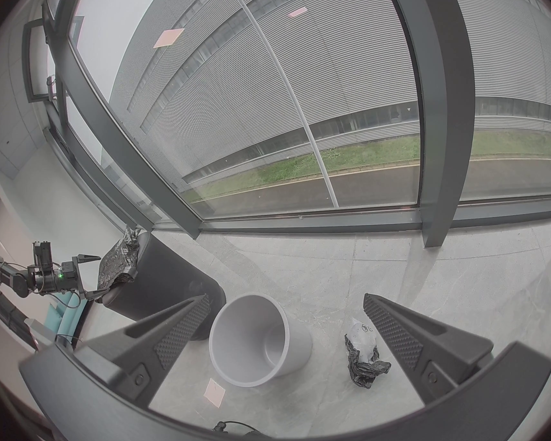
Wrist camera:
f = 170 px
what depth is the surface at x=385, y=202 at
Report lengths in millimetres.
573 millimetres.
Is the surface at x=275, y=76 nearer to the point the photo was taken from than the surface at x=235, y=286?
Yes.
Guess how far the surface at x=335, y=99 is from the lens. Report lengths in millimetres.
371 millimetres.
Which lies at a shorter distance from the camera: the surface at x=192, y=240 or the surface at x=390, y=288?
The surface at x=390, y=288.
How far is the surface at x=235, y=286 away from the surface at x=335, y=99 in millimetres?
838 millimetres.
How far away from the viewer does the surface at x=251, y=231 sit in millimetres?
975 millimetres.
